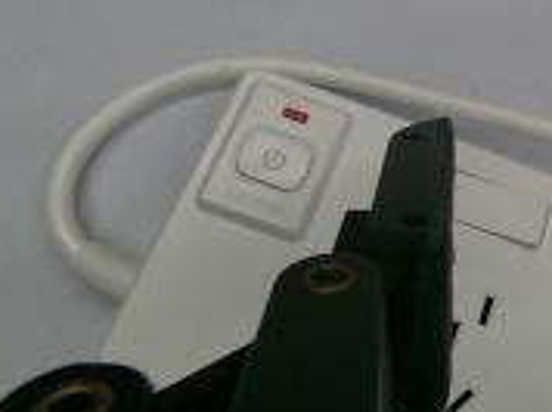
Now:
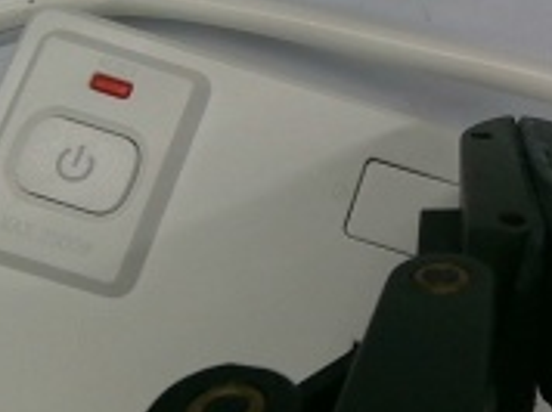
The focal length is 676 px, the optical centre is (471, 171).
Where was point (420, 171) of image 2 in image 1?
[481, 177]
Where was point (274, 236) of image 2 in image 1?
hidden
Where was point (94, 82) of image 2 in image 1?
[285, 112]
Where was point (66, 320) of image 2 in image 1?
[263, 254]
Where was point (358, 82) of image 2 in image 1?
hidden
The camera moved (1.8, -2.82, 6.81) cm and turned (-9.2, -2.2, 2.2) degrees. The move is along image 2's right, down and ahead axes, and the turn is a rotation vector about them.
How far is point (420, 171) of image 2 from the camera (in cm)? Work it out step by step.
In image 1: (481, 177)
Lens distortion: small
Corrected for the turn = (481, 177) rotated by (9.2, 2.2, -2.2) degrees = (505, 67)
Disparity in y = 67 - 171 = -104 px
Pixels from centre = 67 - 171 = -104 px
Depth = (focal length · move down - pixels from centre · move ahead) / disparity = (676 · (-2.82) - (-104) · 6.81) / (-104) = (-1906.32 - (-708.24)) / (-104) = -1198.08 / (-104) = 11.5 cm
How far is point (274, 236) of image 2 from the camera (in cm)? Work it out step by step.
In image 1: hidden, so can't triangulate
Estimated depth ≈ 11.1 cm
